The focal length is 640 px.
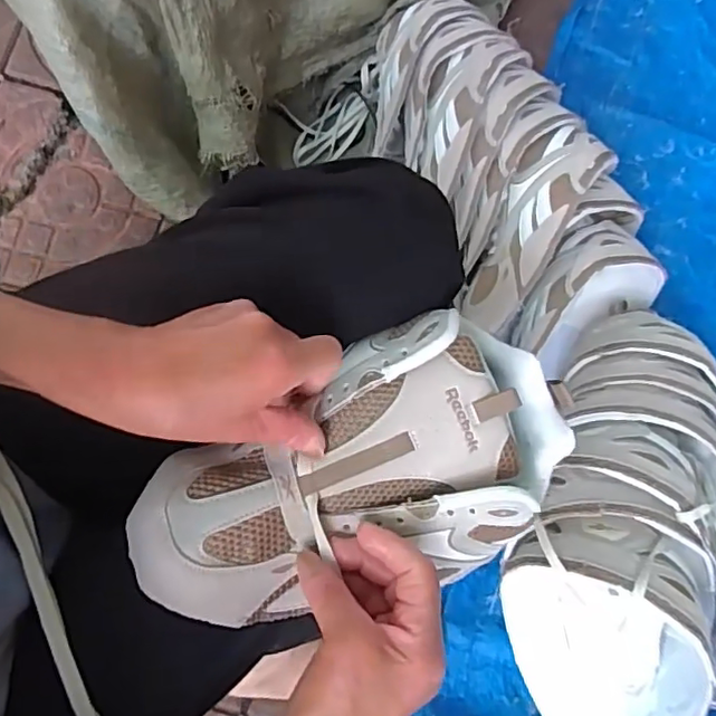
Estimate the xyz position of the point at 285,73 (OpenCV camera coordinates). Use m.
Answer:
(-0.087, -0.327, 0.701)

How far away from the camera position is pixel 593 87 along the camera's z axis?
0.80 metres

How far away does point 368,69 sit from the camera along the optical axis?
728 millimetres

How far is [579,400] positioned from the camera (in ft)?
2.09

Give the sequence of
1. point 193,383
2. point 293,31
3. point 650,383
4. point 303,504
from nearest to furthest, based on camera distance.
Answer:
point 193,383 < point 303,504 < point 650,383 < point 293,31

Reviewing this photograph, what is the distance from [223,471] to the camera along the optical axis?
0.34 m

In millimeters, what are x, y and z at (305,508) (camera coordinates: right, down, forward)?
(-30, 77, 336)

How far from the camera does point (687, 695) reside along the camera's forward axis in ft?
1.87

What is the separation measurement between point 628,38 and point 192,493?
0.81m

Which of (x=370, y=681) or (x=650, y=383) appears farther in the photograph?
(x=650, y=383)

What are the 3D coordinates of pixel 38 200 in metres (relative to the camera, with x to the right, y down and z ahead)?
(-0.405, -0.200, 0.758)

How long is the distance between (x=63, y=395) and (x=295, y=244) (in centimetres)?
14.2

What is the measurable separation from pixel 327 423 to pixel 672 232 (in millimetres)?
609

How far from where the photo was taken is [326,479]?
1.101 ft

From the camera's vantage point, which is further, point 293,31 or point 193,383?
point 293,31

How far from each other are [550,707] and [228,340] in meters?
0.56

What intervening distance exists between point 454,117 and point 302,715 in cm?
56.0

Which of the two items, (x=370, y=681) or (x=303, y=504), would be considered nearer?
(x=370, y=681)

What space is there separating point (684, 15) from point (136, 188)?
719mm

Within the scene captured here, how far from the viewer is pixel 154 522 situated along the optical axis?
32.0cm

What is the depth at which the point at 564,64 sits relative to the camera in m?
0.81

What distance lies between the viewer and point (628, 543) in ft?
1.81

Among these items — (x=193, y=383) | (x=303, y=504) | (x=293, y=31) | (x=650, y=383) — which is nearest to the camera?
(x=193, y=383)
